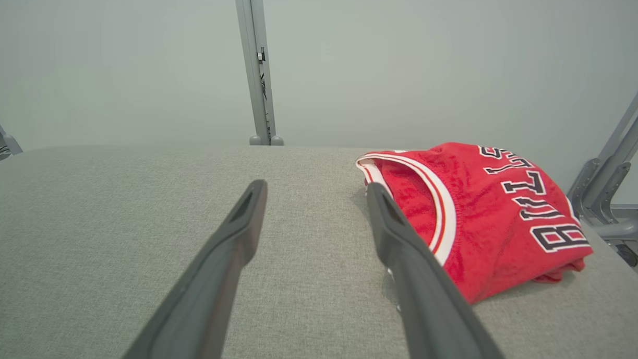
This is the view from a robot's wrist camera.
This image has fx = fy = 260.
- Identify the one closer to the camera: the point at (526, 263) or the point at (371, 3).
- the point at (526, 263)
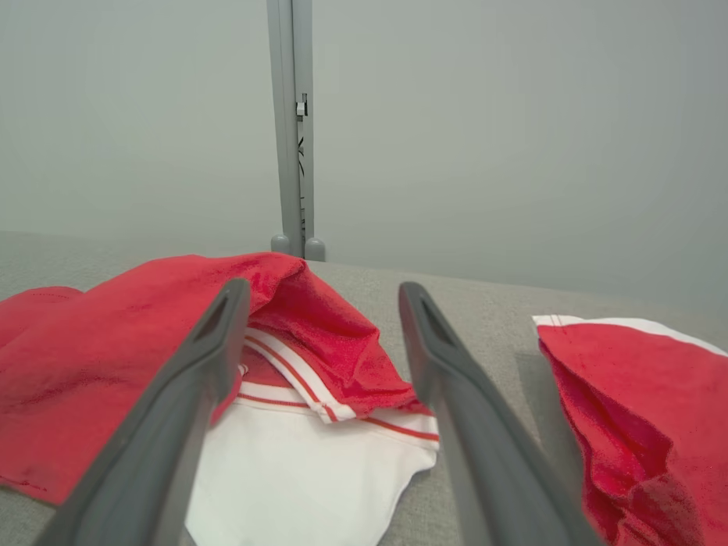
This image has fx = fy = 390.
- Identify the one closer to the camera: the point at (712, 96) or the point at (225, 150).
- the point at (712, 96)
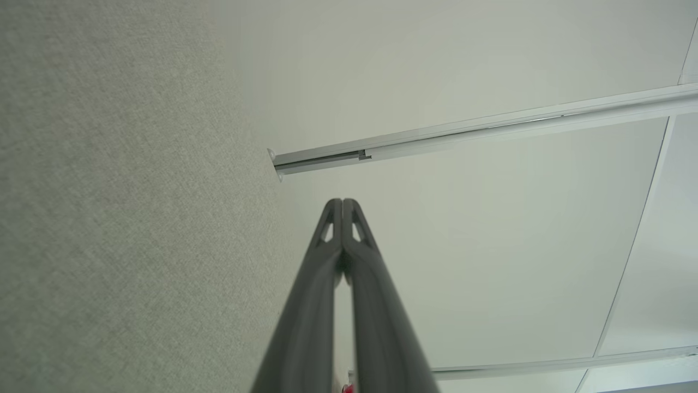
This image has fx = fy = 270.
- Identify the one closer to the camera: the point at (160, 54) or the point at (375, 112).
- the point at (160, 54)
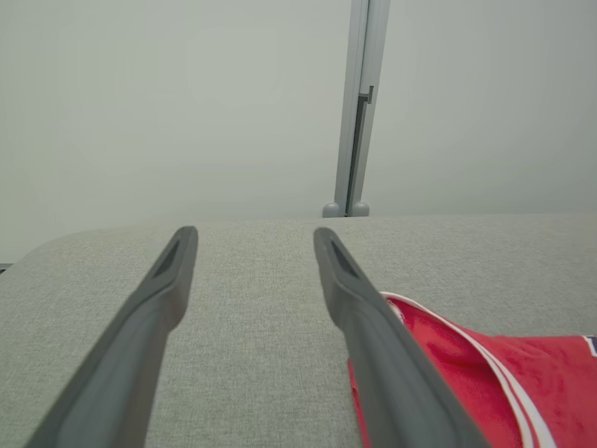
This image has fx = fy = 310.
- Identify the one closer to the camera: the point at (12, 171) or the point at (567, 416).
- the point at (567, 416)
